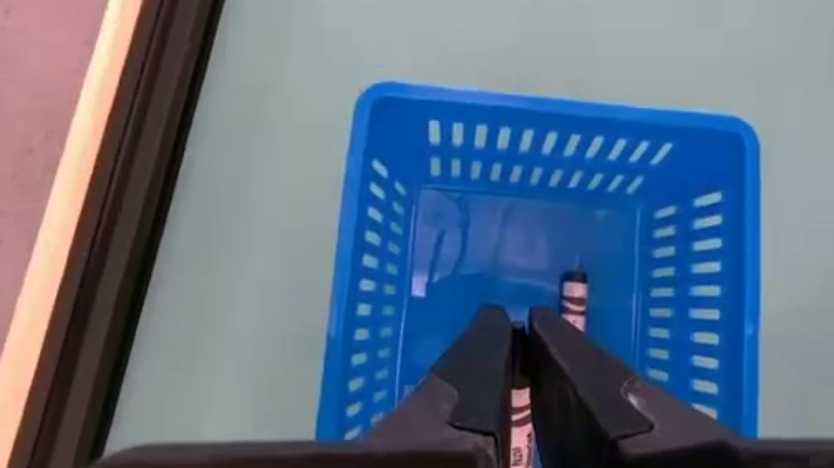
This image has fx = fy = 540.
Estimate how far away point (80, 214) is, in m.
0.187
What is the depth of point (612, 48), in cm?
21.4
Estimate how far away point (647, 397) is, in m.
0.069
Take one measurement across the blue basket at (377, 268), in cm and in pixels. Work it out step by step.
Real span ≈ 11.9 cm
Edge pixels: (335, 261), (758, 261)
Span in the image = 758 - 335 = 423 px
